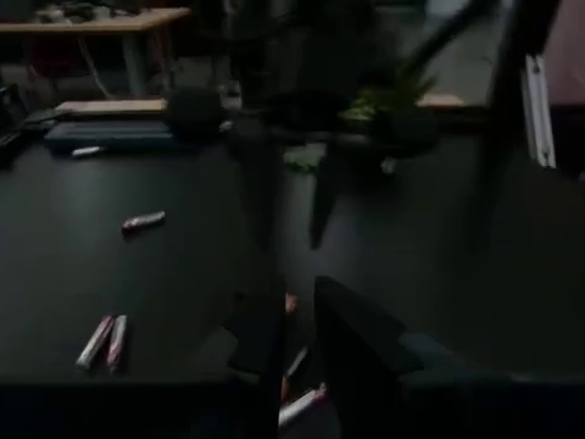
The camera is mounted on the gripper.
Prompt: Give me the depth of the point at (163, 46).
a. 176 cm b. 471 cm c. 288 cm d. 770 cm
Response: c. 288 cm

Prompt: Verify: the point at (501, 277) has smaller depth from the camera than the point at (26, 329).
a. No b. Yes
Response: a. No

Prompt: I'd like the distance from the camera to the point at (210, 272).
a. 34 cm b. 118 cm c. 64 cm
Response: a. 34 cm

Prompt: In terms of distance to the camera, which is greater: the point at (77, 239) or the point at (235, 357)?
a. the point at (235, 357) b. the point at (77, 239)
Response: b. the point at (77, 239)

Prompt: Find the depth of the point at (416, 185).
a. 47 cm b. 367 cm c. 185 cm d. 94 cm
Response: a. 47 cm

Prompt: how far between the point at (235, 357) and the point at (501, 277)
a. 19 cm b. 34 cm c. 62 cm d. 113 cm
Response: b. 34 cm

